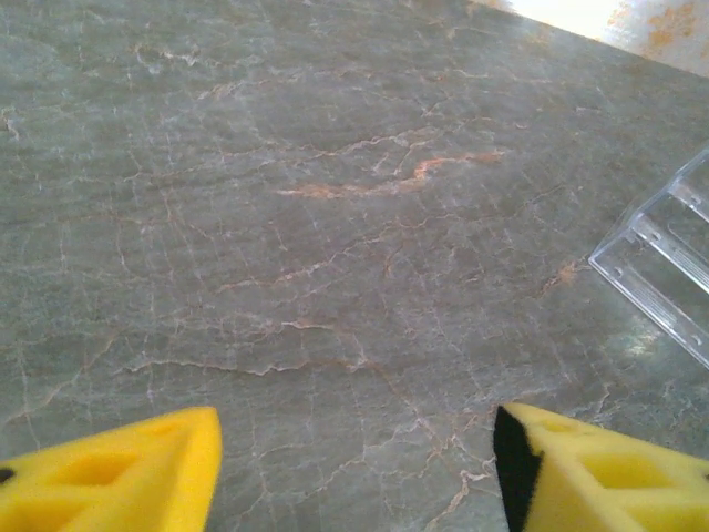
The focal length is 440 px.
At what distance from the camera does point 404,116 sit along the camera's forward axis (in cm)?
31.2

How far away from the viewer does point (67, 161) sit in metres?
0.210

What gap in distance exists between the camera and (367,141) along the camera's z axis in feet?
0.935

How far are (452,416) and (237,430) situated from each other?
0.315 feet

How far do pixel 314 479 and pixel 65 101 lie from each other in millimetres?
227

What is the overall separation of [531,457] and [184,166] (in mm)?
212

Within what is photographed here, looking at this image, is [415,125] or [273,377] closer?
[273,377]

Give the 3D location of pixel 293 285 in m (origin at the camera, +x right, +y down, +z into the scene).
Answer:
(-0.027, 0.009, 0.211)

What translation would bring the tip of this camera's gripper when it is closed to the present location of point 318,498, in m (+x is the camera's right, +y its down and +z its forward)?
(-0.013, 0.054, 0.072)

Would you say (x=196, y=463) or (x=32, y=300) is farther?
(x=32, y=300)

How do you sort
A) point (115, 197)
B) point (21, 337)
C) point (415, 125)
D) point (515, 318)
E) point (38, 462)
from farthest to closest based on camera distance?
1. point (415, 125)
2. point (515, 318)
3. point (115, 197)
4. point (21, 337)
5. point (38, 462)

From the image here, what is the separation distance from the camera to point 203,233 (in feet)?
0.695

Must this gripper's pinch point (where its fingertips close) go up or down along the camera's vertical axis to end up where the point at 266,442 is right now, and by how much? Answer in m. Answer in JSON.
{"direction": "down", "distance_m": 0.034}

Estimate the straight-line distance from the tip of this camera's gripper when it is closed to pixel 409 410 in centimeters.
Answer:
10.9

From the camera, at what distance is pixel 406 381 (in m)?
0.202

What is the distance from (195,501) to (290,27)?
335mm

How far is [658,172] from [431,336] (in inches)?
12.13

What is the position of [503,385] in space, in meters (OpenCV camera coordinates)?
(0.077, 0.059, 0.217)

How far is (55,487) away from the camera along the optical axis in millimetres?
63

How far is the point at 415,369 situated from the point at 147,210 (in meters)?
0.150

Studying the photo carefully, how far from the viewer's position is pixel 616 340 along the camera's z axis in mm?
257

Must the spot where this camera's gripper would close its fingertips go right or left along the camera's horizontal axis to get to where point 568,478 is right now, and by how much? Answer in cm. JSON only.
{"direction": "right", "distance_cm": 3.2}

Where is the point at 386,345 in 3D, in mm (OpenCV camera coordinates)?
(18, 37, 209)

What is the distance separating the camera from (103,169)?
0.702 feet

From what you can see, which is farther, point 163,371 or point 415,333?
point 415,333

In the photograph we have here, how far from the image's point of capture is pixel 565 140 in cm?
36.3

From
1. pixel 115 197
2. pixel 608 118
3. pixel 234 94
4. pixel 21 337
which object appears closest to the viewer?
pixel 21 337
